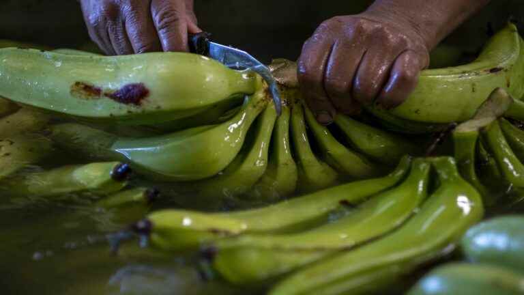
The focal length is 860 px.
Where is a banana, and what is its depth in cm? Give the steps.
Position in the image: (263, 217)
Endpoints: (152, 237), (406, 172)
Size in pixels = √((406 − 152)² + (237 − 172)²) = 262 px
True size ≈ 17.5 cm
Depth = focal length × true size / size in pixels = 860 × 17.5 / 262 = 57.4 cm
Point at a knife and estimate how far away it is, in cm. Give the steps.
Position in the image: (235, 61)
Endpoints: (190, 34), (280, 94)
Size in pixels = √((280 − 190)² + (94 − 34)²) = 108 px
True size ≈ 9.0 cm
Depth = focal length × true size / size in pixels = 860 × 9.0 / 108 = 71.7 cm
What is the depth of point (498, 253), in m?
0.51
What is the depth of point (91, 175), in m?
0.65
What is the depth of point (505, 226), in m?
0.52
